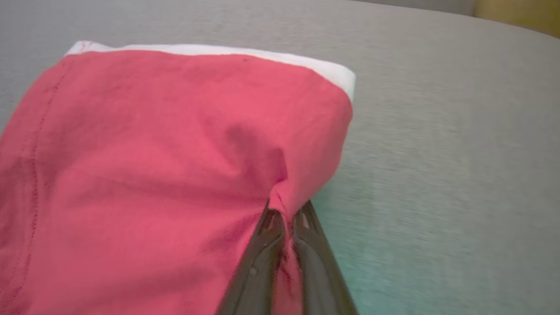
Question: Compare the depth of the spot at pixel [478, 238] and the spot at pixel [417, 101]. Which is farther?
(A) the spot at pixel [417, 101]
(B) the spot at pixel [478, 238]
Answer: A

Question: Could you work out the distance between the spot at pixel [532, 180] and the spot at pixel [478, 238]?
(A) 0.066 m
(B) 0.145 m
Answer: A

Question: the depth at the spot at pixel [532, 180]?
(A) 0.152 m
(B) 0.078 m
Answer: A

Question: How much distance separates the camera from the spot at pixel [82, 32]?
(A) 0.117 m
(B) 0.083 m
(C) 0.232 m
(D) 0.165 m
Answer: C

Question: What distance separates the spot at pixel [540, 126] from the camera?
(A) 0.175 m
(B) 0.642 m
(C) 0.335 m
(D) 0.091 m
Answer: A

Question: 0.3 m — is the spot at pixel [520, 284] closer than that to the camera?
(A) Yes
(B) No
Answer: A

Question: what's the real distance the spot at pixel [540, 126] to the spot at pixel [176, 104]
(A) 0.263 m
(B) 0.388 m
Answer: A

